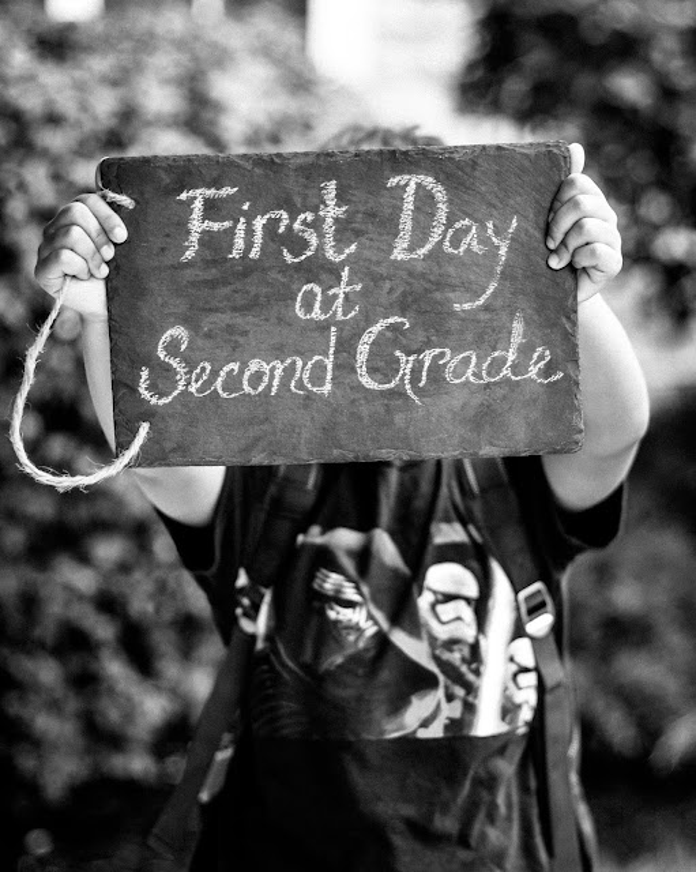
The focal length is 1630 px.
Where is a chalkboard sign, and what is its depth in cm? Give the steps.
Position in the image: (341, 307)
Endpoints: (112, 307), (574, 307)
Span in the image = 574 - 112 = 462 px
Physical span ≈ 30.1 cm
Depth = focal length * physical span / span in the image = 1630 * 30.1 / 462 = 106.2 cm
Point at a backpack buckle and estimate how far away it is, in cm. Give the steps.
Position in the image: (537, 611)
Endpoints: (534, 582), (540, 638)
Span in the image = sqrt((540 - 534)^2 + (638 - 582)^2) = 56 px
Physical span ≈ 3.9 cm
Depth = focal length * physical span / span in the image = 1630 * 3.9 / 56 = 113.5 cm
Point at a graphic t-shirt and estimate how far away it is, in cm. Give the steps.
Position in the image: (387, 679)
Endpoints: (367, 871), (412, 466)
Span in the image = sqrt((412 - 367)^2 + (871 - 466)^2) = 407 px
Physical span ≈ 28.3 cm
Depth = focal length * physical span / span in the image = 1630 * 28.3 / 407 = 113.3 cm
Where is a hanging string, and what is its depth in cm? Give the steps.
Position in the image: (18, 416)
Endpoints: (64, 279), (81, 487)
Span in the image = sqrt((81 - 64)^2 + (487 - 279)^2) = 209 px
Physical span ≈ 13.2 cm
Depth = focal length * physical span / span in the image = 1630 * 13.2 / 209 = 102.9 cm
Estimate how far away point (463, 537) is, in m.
1.145
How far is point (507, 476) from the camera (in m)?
1.163
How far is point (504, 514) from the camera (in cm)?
114.0
